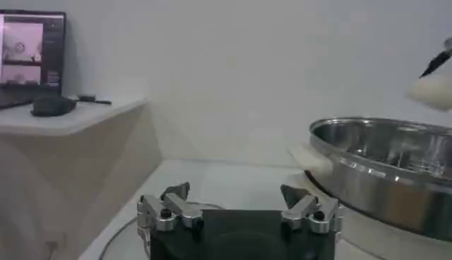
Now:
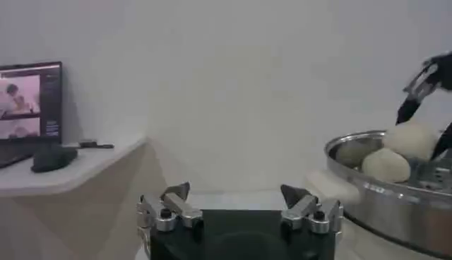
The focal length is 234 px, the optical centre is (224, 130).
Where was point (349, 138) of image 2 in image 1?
[335, 121]
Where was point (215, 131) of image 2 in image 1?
[212, 102]
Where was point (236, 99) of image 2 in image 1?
[237, 73]
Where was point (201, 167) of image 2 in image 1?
[194, 136]
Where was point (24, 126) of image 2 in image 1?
[24, 73]
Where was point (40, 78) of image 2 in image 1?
[43, 27]
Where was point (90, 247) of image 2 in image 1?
[81, 198]
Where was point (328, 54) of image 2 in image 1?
[333, 39]
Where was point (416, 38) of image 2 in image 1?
[421, 34]
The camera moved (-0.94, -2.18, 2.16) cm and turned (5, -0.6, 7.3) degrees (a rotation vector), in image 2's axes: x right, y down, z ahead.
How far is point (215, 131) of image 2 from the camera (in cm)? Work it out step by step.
Match in image 1: (212, 102)
Lens distortion: small
Corrected for the turn = (212, 102) rotated by (-5, 0.6, -7.3) degrees = (212, 124)
Shift in y = 124 - 131 = -7 px, too small to triangulate
Depth by eye ≈ 71.8 cm
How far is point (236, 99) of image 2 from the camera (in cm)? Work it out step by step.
Match in image 1: (237, 73)
Lens distortion: small
Corrected for the turn = (237, 73) rotated by (-5, 0.6, -7.3) degrees = (233, 93)
Shift in y = 93 - 99 = -6 px, too small to triangulate
Depth by eye ≈ 69.3 cm
